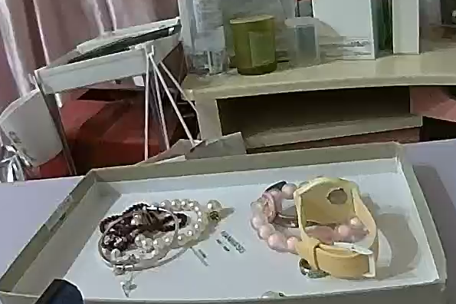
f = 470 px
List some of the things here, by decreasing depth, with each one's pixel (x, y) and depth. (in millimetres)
green glass candle: [254, 41]; 784 mm
pink bead bracelet: [273, 219]; 363 mm
yellow wristwatch: [324, 201]; 337 mm

